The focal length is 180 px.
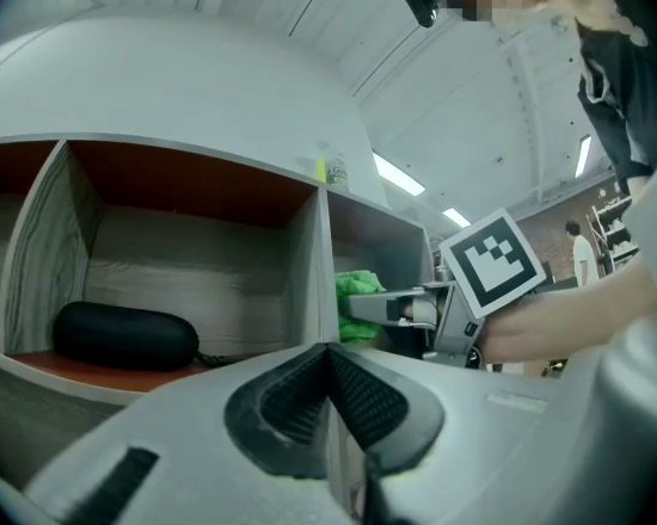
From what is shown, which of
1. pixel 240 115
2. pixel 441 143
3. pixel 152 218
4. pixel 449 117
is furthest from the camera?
pixel 441 143

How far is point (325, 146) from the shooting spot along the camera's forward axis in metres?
0.372

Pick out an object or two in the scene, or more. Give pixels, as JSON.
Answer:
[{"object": "black case", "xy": [124, 334]}]

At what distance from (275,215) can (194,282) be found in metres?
0.155

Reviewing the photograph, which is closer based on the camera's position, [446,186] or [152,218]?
[152,218]

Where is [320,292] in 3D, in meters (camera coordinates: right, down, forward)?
(-0.008, 0.032, 0.188)

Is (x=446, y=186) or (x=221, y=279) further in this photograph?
(x=446, y=186)

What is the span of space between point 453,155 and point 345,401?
297.9cm

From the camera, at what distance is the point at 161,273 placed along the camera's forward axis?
0.628 ft

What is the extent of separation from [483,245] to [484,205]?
4710 mm

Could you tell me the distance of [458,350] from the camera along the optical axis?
11.6 centimetres

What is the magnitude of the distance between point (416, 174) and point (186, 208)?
9.579 ft

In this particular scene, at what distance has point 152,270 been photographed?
0.185 meters

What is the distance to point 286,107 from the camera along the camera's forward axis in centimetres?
43.3

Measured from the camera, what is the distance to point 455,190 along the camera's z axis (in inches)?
108.17

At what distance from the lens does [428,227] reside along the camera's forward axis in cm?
416.0

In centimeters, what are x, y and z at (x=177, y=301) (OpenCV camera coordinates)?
(-20.3, 5.4, 19.6)

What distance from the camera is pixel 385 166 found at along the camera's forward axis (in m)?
1.699
